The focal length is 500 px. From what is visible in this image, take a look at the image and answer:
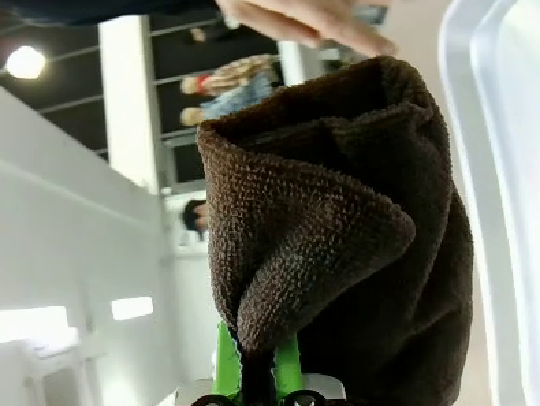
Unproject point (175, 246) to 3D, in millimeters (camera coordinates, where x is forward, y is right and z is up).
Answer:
(5765, -1100, -513)

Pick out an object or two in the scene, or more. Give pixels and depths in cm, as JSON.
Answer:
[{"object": "brown cloth", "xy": [349, 219], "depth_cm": 11.8}]

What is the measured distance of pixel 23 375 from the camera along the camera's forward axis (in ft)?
8.533

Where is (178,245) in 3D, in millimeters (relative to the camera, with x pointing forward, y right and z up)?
(5764, -1067, -497)

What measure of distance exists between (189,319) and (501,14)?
5.577 meters

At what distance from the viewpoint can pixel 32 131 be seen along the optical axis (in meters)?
3.319

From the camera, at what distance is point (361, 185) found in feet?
0.383

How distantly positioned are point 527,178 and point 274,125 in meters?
0.292

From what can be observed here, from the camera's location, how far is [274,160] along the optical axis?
0.120m

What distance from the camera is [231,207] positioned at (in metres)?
0.127

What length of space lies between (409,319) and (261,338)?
0.142 feet

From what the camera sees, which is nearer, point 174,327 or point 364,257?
point 364,257

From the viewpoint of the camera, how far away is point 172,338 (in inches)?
218.48

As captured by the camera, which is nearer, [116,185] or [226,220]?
[226,220]

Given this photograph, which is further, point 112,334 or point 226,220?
point 112,334

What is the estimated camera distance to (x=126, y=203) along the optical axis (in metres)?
5.178

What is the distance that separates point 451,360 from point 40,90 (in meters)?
6.396

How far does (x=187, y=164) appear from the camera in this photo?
230.20 inches
